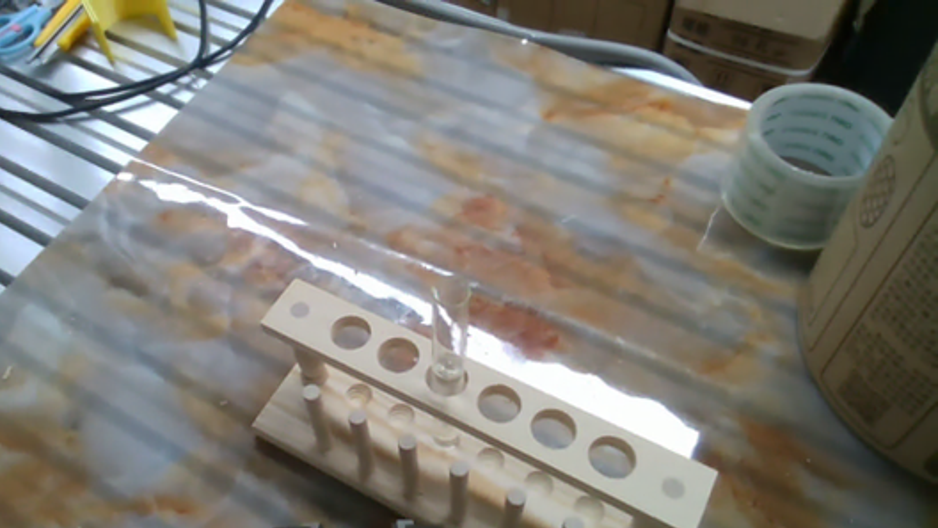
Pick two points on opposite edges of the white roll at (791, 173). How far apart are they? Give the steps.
Real size ≈ 11.0 cm
Edges: (760, 237), (835, 88)
Apparent size = sqrt((835 - 760)^2 + (237 - 88)^2) = 167 px
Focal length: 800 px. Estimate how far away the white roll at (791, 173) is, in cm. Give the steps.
Distance = focal length * real size / apparent size = 800 * 11.0 / 167 = 52.7 cm
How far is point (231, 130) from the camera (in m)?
0.639
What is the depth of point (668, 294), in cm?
52.8
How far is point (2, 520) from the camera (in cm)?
46.5
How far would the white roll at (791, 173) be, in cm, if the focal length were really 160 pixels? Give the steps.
Distance = focal length * real size / apparent size = 160 * 11.0 / 167 = 10.5 cm
